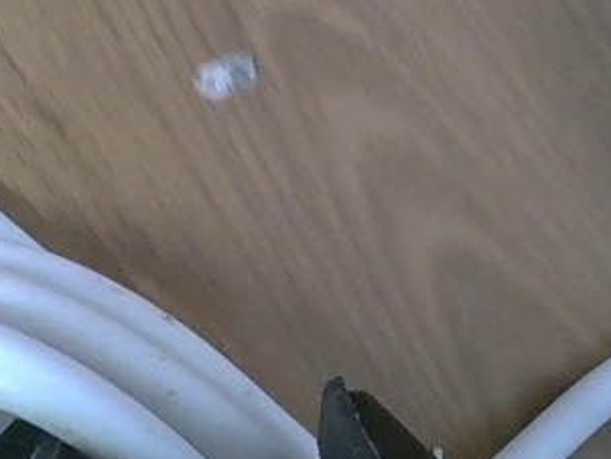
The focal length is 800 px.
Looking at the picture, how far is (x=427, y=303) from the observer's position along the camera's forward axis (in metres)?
0.130

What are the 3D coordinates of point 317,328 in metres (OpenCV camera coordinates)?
(0.002, 0.015, 0.125)

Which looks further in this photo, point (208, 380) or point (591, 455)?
point (591, 455)

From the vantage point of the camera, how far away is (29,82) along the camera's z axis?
0.103 m

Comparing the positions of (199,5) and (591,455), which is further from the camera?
(591,455)

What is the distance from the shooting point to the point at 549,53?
13.0cm

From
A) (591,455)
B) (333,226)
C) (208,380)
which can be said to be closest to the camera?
(208,380)

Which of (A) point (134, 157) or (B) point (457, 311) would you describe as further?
(B) point (457, 311)

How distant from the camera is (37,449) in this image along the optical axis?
0.077 metres

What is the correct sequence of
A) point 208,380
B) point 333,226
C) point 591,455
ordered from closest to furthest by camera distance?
point 208,380, point 333,226, point 591,455

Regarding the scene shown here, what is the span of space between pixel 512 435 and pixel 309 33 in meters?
0.075

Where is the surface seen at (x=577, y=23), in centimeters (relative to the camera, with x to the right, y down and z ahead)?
(4.3, -3.3, 13.1)

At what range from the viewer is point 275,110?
4.56 inches

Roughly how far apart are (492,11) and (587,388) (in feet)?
0.207

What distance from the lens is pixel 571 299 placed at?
14.0 cm

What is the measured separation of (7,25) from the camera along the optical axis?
100mm

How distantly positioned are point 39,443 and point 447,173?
7.6cm

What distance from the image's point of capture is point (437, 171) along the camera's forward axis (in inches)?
5.00

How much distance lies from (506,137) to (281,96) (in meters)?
0.038

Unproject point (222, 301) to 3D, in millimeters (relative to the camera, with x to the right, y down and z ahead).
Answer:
(-13, 10, 118)

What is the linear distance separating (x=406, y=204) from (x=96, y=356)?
2.22 inches

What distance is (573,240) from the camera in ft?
0.453

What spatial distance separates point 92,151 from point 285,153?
2.8 centimetres
